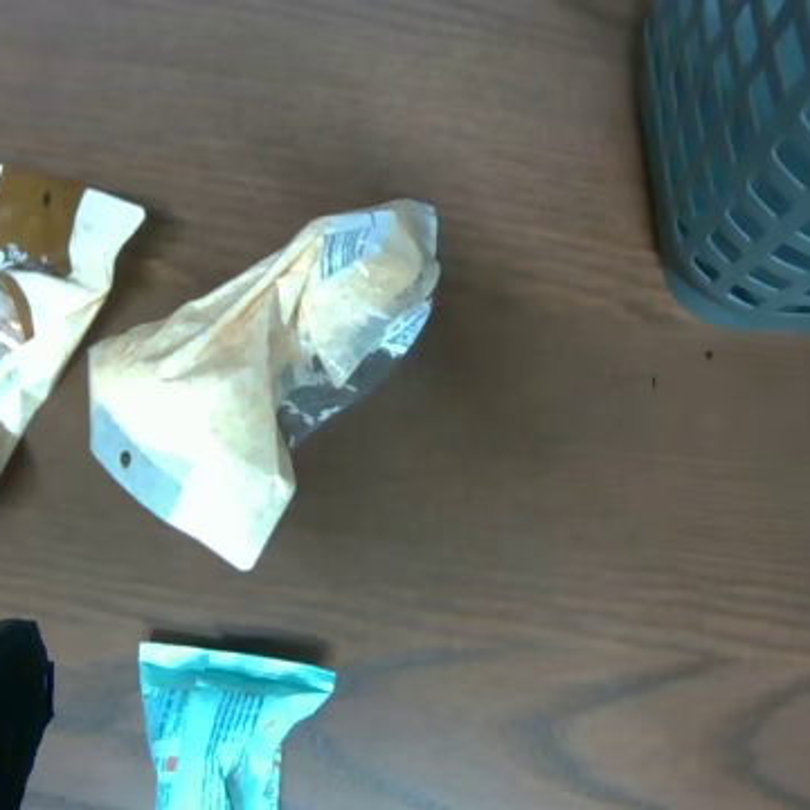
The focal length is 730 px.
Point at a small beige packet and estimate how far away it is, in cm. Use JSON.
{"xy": [217, 383], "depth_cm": 31.5}
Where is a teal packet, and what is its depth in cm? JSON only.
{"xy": [226, 698], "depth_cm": 29.2}
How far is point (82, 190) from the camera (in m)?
0.375
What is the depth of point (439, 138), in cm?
43.9
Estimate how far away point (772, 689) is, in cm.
35.3
